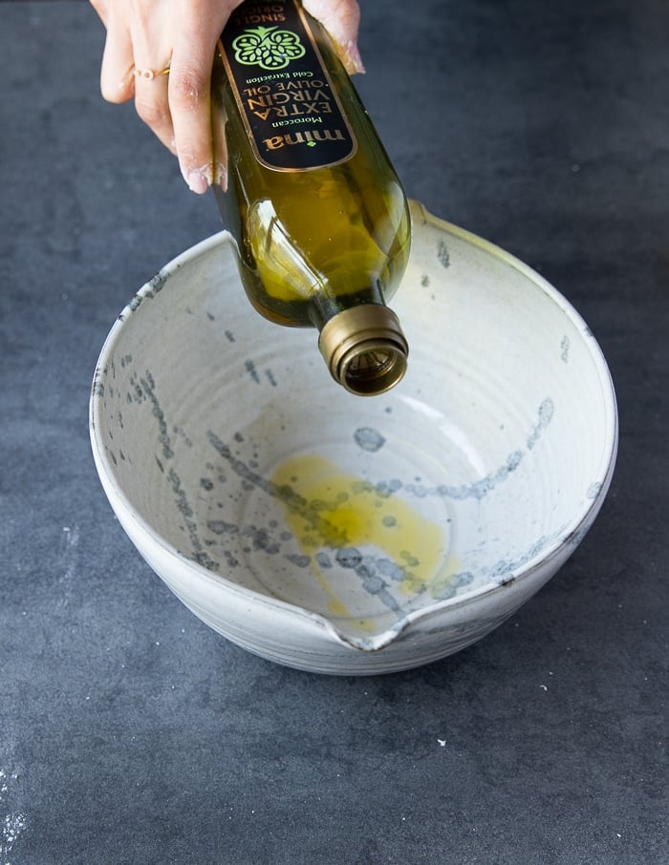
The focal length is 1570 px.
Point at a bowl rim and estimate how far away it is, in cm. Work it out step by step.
Position in the image: (295, 608)
Opposite edges: (89, 432), (613, 459)
Size in the image = sqrt((613 - 89)**2 + (459 - 432)**2) = 525 px
True size ~ 20.8 cm
Distance from the camera = focal length * true size / size in the image = 1570 * 20.8 / 525 = 62.2 cm
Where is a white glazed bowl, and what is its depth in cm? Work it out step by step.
Position in the image: (385, 462)
Opposite edges: (98, 466), (615, 451)
Size in the image = sqrt((615 - 98)**2 + (466 - 451)**2) = 517 px
True size ~ 23.7 cm
Distance from the camera = focal length * true size / size in the image = 1570 * 23.7 / 517 = 72.0 cm
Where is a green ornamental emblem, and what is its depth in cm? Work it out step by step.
Position in the image: (268, 48)
Opposite edges: (232, 47), (304, 48)
Size in the image = sqrt((304 - 232)**2 + (48 - 47)**2) = 72 px
True size ~ 3.0 cm
Distance from the camera = focal length * true size / size in the image = 1570 * 3.0 / 72 = 65.4 cm
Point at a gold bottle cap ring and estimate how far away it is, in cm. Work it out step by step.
Position in the image: (364, 348)
Opposite edges: (347, 309), (383, 392)
Size in the image = sqrt((383 - 347)**2 + (392 - 309)**2) = 90 px
True size ~ 3.5 cm
Distance from the camera = focal length * true size / size in the image = 1570 * 3.5 / 90 = 61.1 cm
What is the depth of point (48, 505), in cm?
74.0
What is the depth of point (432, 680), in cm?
67.3
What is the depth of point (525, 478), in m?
0.713
